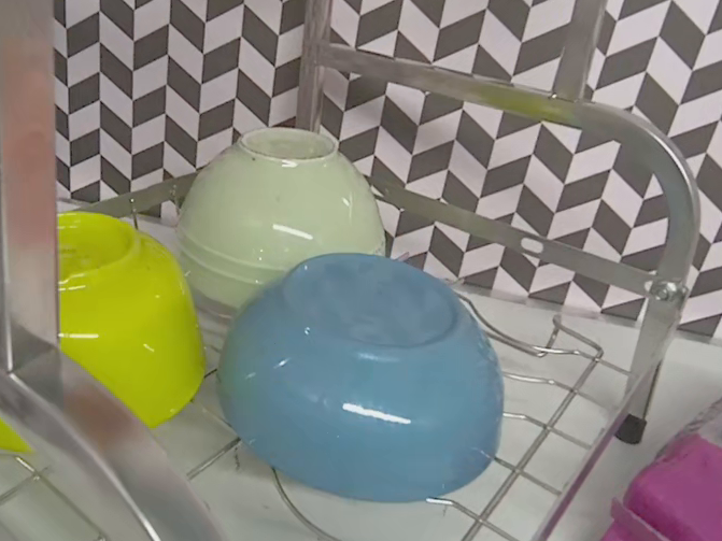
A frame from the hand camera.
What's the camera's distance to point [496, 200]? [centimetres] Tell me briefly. In this image, the depth of point [496, 200] is roughly 53.0 centimetres.
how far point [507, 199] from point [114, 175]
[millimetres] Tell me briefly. Straight-line distance, point [507, 199] to point [114, 175]: 288 millimetres.
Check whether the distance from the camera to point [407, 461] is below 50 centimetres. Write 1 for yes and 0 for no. 1
